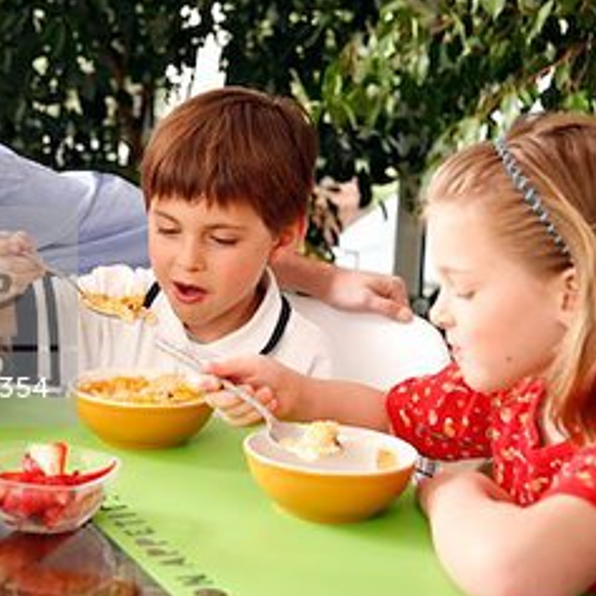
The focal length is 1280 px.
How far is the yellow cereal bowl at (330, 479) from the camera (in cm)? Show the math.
Opposite edges: (247, 469), (418, 460)
Real size ~ 14.0 cm
Size in the image = sqrt((418 - 247)**2 + (469 - 460)**2) = 171 px
Depth = focal length * real size / size in the image = 1280 * 14.0 / 171 = 104.8 cm
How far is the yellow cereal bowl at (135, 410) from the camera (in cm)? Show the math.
Opposite edges: (74, 403), (213, 410)
Real size ~ 13.6 cm
Size in the image = sqrt((213 - 74)**2 + (410 - 403)**2) = 139 px
Depth = focal length * real size / size in the image = 1280 * 13.6 / 139 = 125.2 cm
